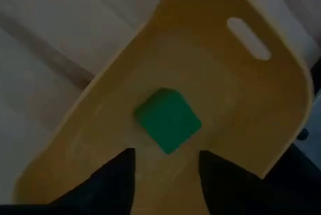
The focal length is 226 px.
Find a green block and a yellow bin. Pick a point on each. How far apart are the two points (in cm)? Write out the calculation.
Green block: at (167, 119), depth ≈ 14.2 cm
Yellow bin: at (271, 84), depth ≈ 14.5 cm
Difference in the image plane ≈ 7.1 cm
Depth difference = 14.5 − 14.2 = 0.3 cm
Distance = √(difference in the image plane² + depth difference²) = √(7.1² + 0.3²) = 7.1 cm
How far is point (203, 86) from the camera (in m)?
0.164
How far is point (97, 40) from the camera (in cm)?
15.1
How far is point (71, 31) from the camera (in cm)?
14.7
